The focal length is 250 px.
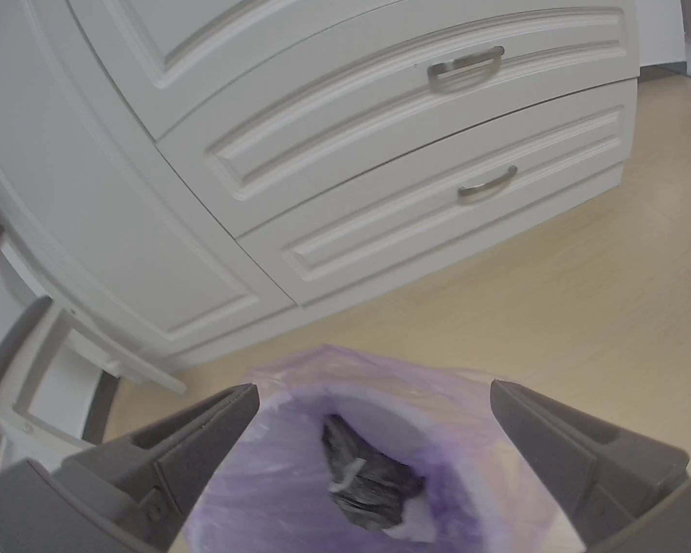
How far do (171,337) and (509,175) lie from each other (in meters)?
0.779

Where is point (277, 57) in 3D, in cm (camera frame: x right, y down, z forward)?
(-8.1, -24.0, 21.8)

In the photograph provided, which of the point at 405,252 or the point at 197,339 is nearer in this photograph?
the point at 405,252

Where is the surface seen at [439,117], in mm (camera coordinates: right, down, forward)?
(120, -207, 278)

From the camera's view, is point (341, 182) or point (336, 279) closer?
point (341, 182)

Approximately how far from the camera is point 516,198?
1.226ft

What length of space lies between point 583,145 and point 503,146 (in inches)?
7.57

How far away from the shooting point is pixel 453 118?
0.279 meters

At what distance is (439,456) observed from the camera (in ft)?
0.397

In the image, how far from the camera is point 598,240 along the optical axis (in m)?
0.341

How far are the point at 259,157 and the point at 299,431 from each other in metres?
0.307

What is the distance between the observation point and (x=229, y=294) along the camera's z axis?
1.523 ft

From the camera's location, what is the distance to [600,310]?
28.3cm

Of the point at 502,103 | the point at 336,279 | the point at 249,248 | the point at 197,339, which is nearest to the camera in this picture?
the point at 502,103

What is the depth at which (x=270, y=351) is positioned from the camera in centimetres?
56.5

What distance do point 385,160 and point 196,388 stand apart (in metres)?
0.706

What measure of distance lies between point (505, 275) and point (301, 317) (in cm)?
42.0

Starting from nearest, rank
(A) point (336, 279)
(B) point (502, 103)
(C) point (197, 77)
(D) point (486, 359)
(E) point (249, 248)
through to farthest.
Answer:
(C) point (197, 77) < (B) point (502, 103) < (D) point (486, 359) < (E) point (249, 248) < (A) point (336, 279)

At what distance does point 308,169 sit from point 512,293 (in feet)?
1.274

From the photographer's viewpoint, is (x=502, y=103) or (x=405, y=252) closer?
(x=502, y=103)

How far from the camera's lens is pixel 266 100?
0.823 ft

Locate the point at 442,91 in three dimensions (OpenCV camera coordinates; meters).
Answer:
(0.117, -0.231, 0.253)

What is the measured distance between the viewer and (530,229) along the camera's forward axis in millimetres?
436
